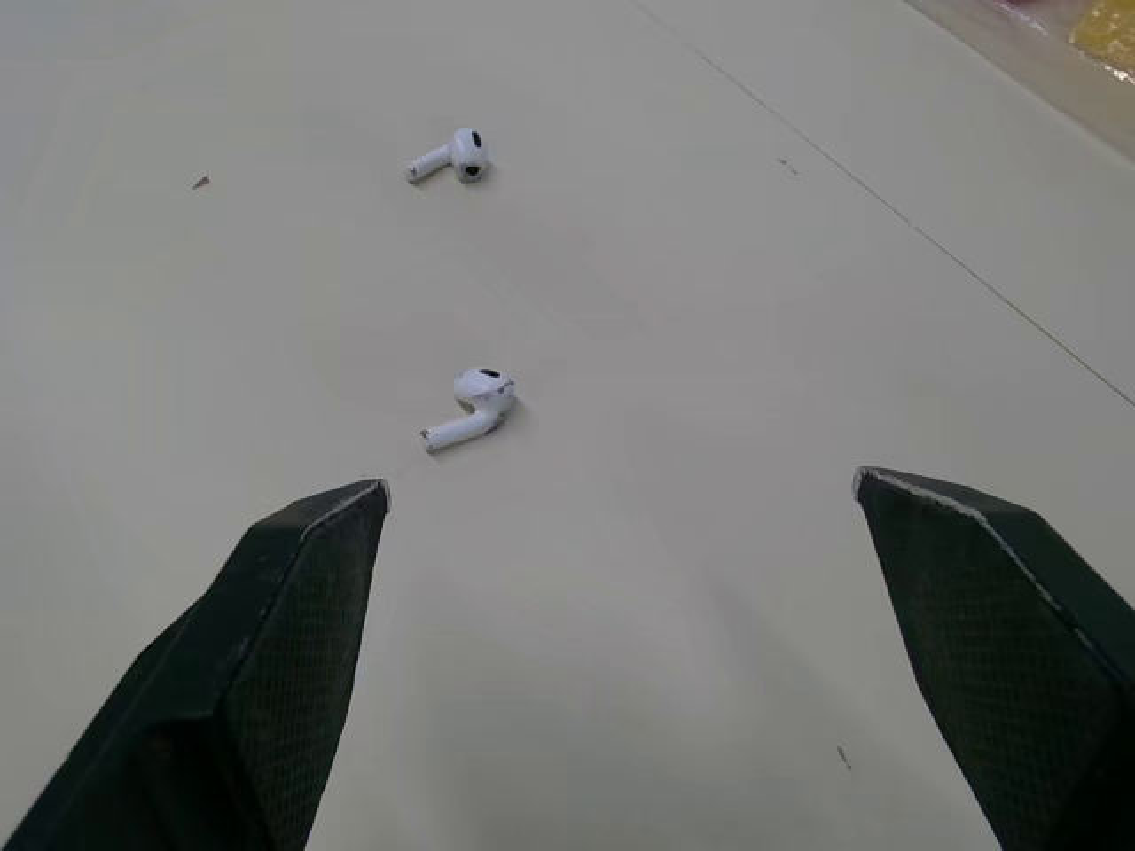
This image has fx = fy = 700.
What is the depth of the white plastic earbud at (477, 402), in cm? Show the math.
Physical span: about 2.3 cm
Edge pixels: (450, 444), (497, 373)
Span in the image = sqrt((497 - 450)^2 + (444 - 373)^2) = 85 px
Depth = focal length * physical span / span in the image = 700 * 2.3 / 85 = 18.9 cm
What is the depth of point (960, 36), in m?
0.35
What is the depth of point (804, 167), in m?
0.28
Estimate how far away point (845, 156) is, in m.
0.28
